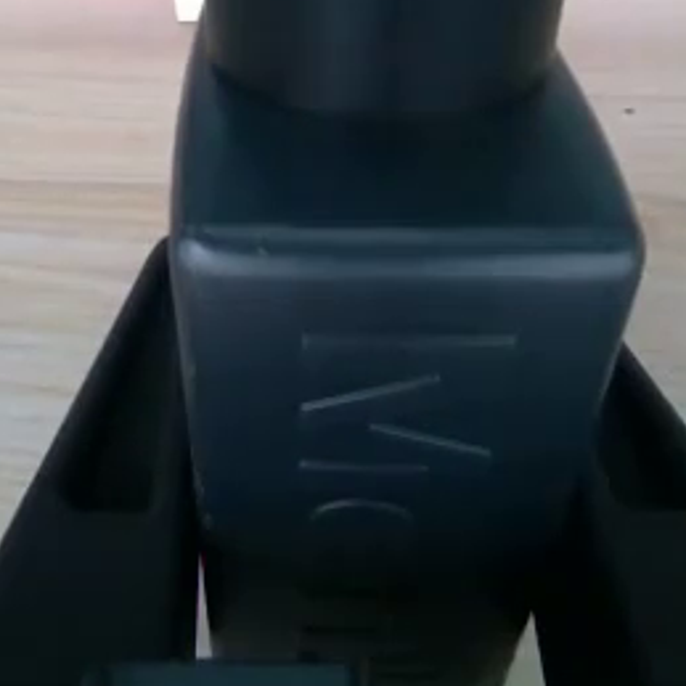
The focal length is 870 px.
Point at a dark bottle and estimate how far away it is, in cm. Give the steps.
Pixel: (411, 245)
Opposite edges: (173, 263), (642, 263)
Apparent span = 642 − 173 = 469 px
Actual span ≈ 3.5 cm
Depth = focal length × actual span / apparent span = 870 × 3.5 / 469 = 6.5 cm
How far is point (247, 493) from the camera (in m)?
0.08
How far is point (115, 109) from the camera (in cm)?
31.7
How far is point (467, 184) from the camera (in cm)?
6.8
